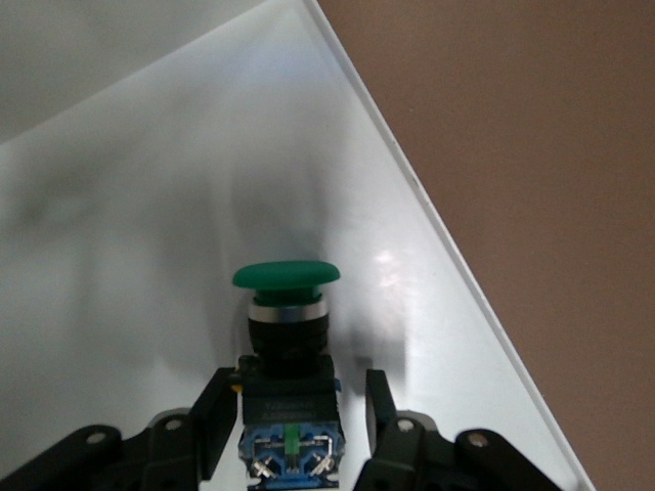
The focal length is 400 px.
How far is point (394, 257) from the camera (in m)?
0.175
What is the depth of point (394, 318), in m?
0.176
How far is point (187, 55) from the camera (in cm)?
16.9
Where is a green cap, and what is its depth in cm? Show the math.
Position in the image: (282, 283)
Opposite edges: (233, 283), (322, 283)
Size in the image = 322 − 233 = 89 px
Real size ≈ 3.2 cm
Depth = focal length × real size ÷ size in the image = 400 × 3.2 ÷ 89 = 14.4 cm
